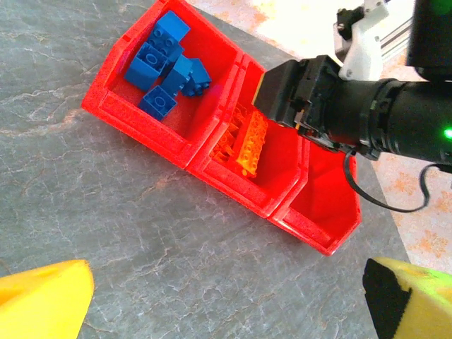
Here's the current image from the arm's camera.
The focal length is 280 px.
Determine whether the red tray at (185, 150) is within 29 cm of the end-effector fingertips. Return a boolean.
true

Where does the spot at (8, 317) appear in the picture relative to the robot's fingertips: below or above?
below

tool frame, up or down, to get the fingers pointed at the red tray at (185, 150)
down

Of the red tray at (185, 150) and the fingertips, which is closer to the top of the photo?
the red tray at (185, 150)

